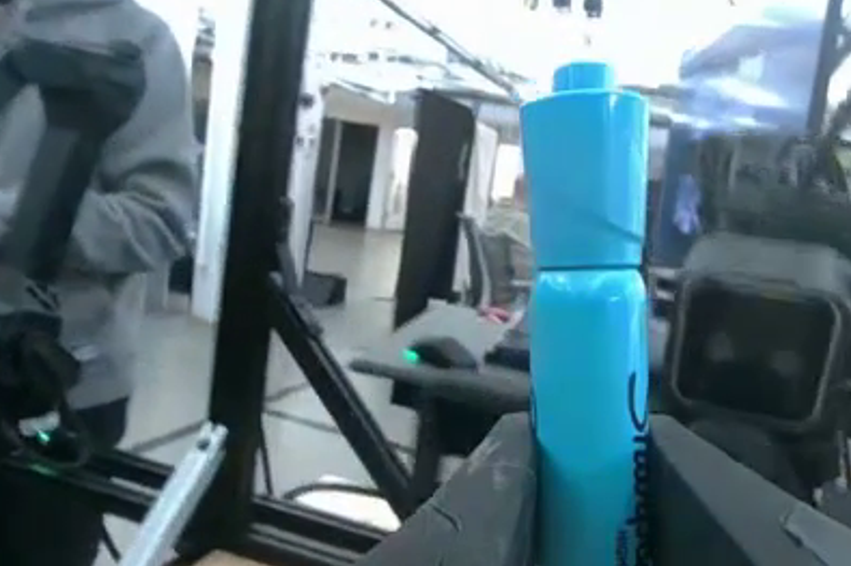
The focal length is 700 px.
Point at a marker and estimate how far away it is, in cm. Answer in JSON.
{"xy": [584, 123], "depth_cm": 9.0}
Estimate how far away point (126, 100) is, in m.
0.644
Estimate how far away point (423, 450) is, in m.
0.220
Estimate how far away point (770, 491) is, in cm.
7.7
